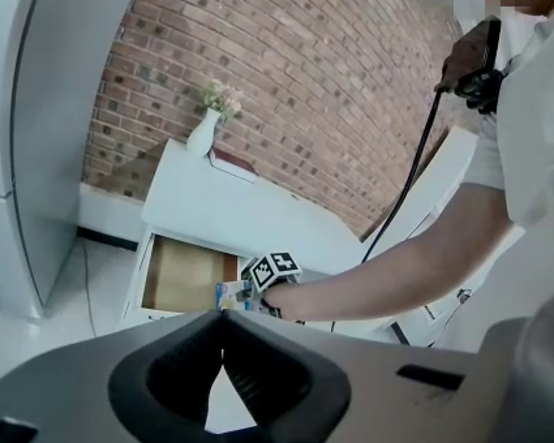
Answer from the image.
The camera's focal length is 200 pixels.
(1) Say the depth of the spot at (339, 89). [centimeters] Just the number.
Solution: 99.4
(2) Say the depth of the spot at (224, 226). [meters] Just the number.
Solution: 0.546
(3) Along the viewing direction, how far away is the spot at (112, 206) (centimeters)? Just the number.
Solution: 84.1
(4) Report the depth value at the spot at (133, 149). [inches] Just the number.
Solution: 29.7
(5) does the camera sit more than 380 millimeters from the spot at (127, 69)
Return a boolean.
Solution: True
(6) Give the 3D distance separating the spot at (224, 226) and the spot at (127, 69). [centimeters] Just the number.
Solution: 80.5
